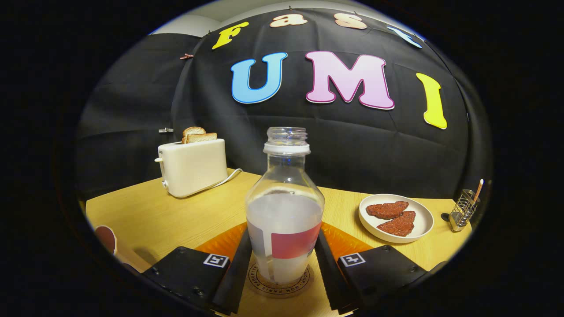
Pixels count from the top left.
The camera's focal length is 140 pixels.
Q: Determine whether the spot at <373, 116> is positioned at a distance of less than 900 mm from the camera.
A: Yep.
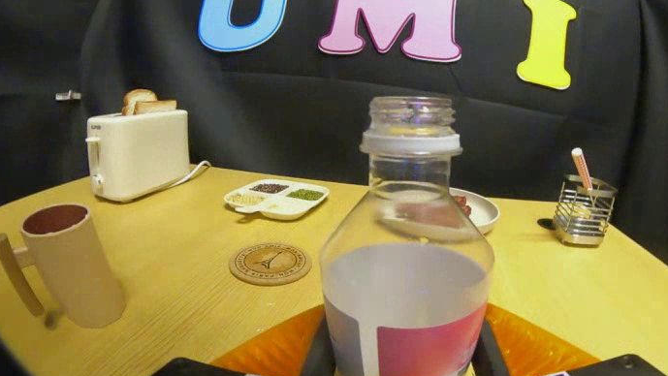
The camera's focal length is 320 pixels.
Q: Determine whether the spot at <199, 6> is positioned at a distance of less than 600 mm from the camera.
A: Nope.
